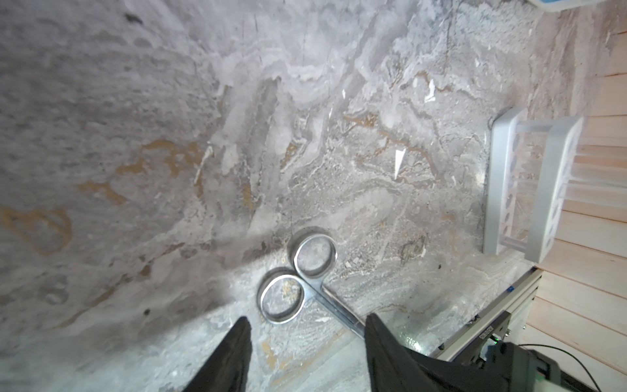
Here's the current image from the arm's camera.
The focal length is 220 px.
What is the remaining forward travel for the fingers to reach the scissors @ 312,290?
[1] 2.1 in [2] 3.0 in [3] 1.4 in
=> [3]
